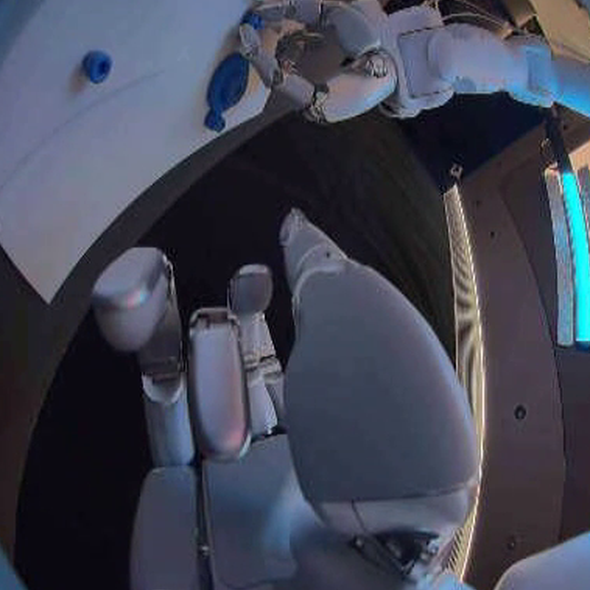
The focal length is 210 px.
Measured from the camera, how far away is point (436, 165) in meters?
2.098

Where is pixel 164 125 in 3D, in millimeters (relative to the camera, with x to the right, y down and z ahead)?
(-128, -132, 157)

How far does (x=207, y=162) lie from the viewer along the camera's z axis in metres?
0.311

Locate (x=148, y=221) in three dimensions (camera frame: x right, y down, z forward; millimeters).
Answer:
(-196, -80, 237)

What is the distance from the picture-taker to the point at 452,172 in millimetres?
2071

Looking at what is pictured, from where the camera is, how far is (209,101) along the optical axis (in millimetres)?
185

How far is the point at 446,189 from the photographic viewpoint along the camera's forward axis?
7.245 feet

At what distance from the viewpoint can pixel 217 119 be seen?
8.20 inches

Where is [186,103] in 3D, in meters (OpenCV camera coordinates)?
(-0.111, -0.154, 0.162)

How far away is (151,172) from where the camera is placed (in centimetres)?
18.3

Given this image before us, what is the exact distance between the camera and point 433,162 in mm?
2084

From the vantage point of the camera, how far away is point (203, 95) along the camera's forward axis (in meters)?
0.175
